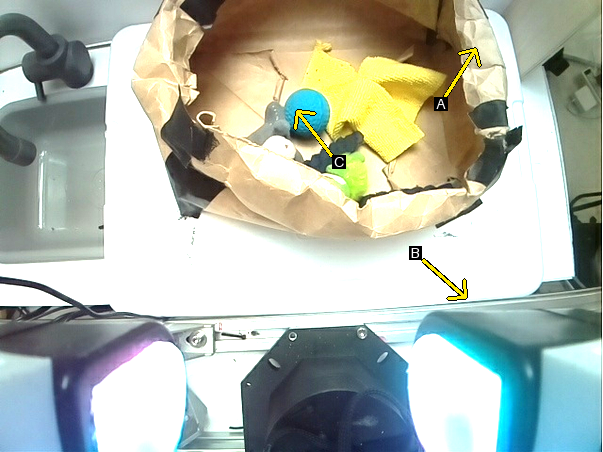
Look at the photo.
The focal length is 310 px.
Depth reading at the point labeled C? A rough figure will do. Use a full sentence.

The point labeled C appears at a camera distance of 26 cm.

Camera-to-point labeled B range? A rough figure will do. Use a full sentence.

Relative to the camera, the point labeled B sits at a depth of 27 cm.

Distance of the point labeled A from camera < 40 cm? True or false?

true

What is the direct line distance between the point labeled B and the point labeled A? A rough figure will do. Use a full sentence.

The distance of the point labeled B from the point labeled A is about 20 cm.

